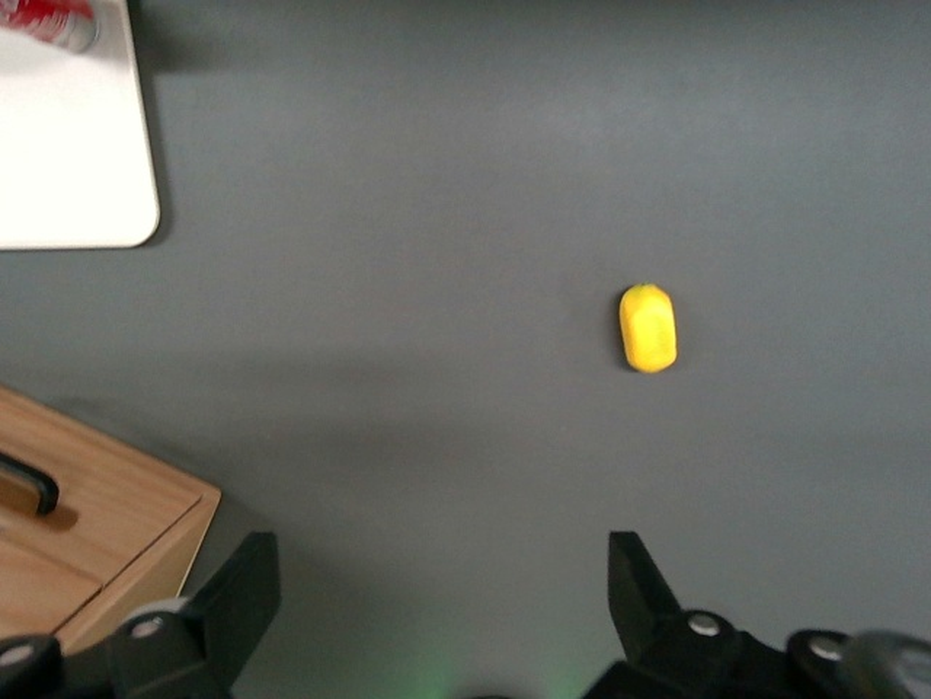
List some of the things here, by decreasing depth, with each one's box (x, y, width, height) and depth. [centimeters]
white board: [0, 0, 159, 249]; 52.0 cm
wooden drawer box: [0, 387, 220, 265]; 49.4 cm
yellow oblong object: [618, 284, 58, 89]; 49.4 cm

